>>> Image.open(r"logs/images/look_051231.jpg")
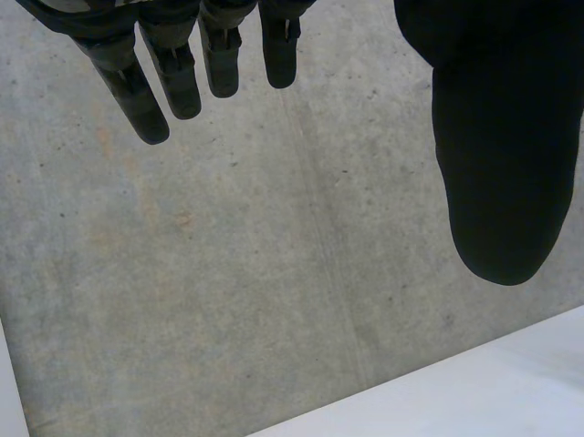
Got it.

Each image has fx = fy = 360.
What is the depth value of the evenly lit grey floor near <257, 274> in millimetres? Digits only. 673
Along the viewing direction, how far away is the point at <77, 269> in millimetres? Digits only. 615
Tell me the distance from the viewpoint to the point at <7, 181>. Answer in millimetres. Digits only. 605
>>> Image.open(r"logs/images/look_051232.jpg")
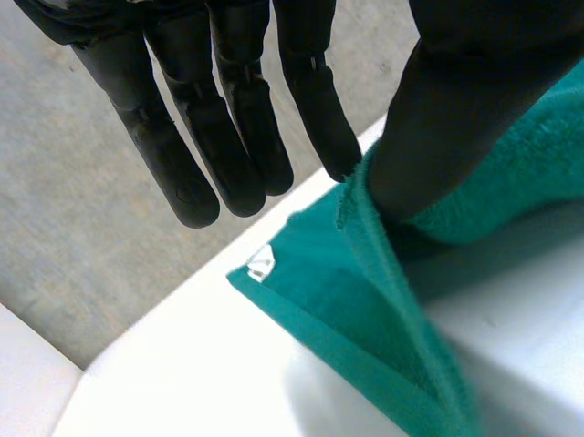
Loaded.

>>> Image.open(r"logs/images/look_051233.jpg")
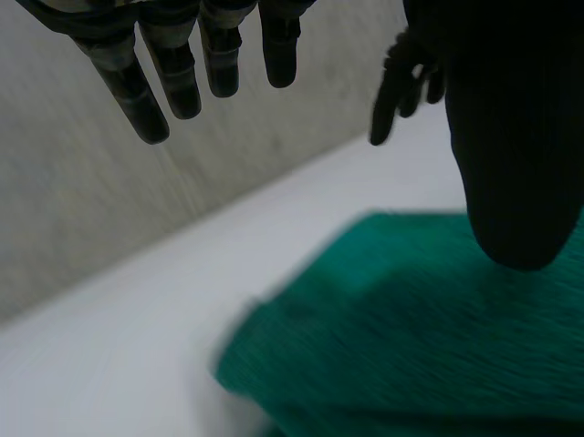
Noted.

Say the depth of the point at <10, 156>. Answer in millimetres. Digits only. 541
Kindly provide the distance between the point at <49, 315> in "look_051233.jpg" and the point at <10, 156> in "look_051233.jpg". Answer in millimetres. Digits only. 251
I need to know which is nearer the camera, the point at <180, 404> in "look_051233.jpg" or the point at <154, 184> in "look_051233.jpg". point at <180, 404> in "look_051233.jpg"
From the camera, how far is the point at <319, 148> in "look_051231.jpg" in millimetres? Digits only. 715
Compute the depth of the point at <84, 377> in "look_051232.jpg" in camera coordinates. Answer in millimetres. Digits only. 572
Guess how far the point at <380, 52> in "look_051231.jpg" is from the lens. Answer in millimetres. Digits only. 755
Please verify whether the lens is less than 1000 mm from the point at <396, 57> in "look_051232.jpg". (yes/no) yes
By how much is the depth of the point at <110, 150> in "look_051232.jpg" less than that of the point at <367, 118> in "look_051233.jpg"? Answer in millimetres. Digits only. 255
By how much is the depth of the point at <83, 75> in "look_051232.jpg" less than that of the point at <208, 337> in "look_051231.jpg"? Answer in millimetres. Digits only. 87
